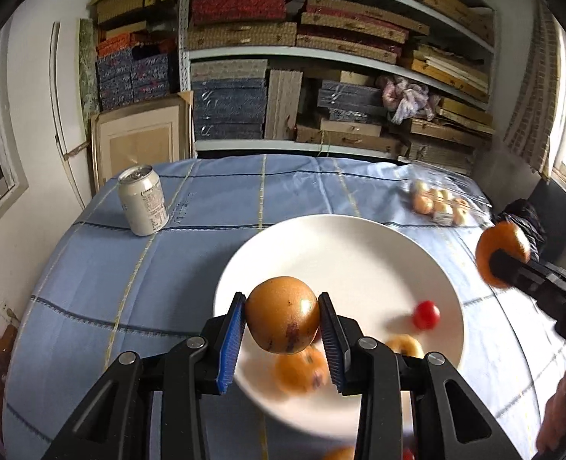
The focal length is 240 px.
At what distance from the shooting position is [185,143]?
106.2 cm

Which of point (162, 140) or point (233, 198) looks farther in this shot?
point (162, 140)

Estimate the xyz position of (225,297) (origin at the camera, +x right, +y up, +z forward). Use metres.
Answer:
(-0.052, -0.061, 0.203)

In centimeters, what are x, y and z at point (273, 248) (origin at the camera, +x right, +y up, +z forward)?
(-1.1, -2.2, 27.0)

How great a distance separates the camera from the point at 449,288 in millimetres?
213

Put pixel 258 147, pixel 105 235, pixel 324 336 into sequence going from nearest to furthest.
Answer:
pixel 324 336, pixel 105 235, pixel 258 147

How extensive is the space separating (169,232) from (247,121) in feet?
3.356

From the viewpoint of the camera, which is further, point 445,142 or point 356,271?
point 445,142

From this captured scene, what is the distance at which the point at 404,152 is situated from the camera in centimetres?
121.1

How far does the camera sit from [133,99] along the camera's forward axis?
1.001 metres

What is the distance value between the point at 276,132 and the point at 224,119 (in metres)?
0.291

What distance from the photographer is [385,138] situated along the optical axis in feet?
3.915

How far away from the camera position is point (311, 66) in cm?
104.3

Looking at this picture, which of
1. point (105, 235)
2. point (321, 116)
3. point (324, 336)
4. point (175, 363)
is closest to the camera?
point (175, 363)

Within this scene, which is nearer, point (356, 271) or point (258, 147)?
point (356, 271)

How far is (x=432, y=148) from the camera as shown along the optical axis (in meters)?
1.125

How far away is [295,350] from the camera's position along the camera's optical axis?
0.104 m

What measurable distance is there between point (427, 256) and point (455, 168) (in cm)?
141.4

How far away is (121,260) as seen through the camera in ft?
0.857

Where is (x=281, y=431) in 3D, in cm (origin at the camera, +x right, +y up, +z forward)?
(-0.1, -16.1, 13.7)

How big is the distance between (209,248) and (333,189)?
249 millimetres

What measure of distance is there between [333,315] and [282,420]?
9.5 centimetres

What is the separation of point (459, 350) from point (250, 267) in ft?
0.764
